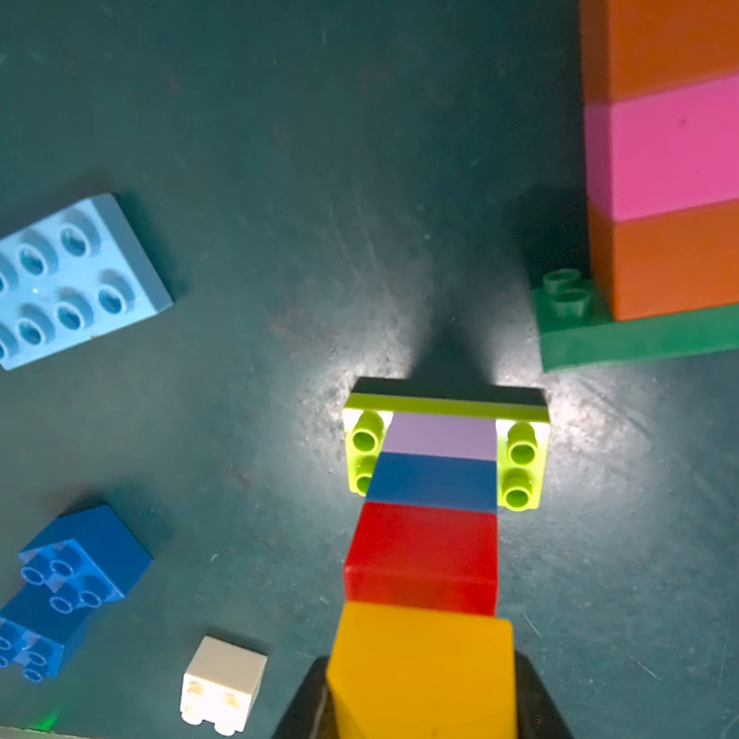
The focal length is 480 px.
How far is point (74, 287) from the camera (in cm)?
14.0
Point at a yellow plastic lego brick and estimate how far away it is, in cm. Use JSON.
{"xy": [423, 668], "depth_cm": 8.1}
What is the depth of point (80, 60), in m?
0.121
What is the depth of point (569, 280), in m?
0.118
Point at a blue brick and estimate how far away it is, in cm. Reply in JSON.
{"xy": [61, 284], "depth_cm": 14.0}
